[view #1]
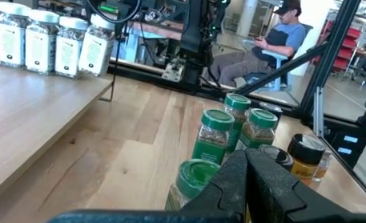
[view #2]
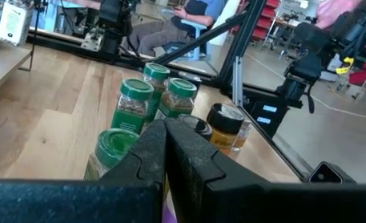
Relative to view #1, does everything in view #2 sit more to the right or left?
left
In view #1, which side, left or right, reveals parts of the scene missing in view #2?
left
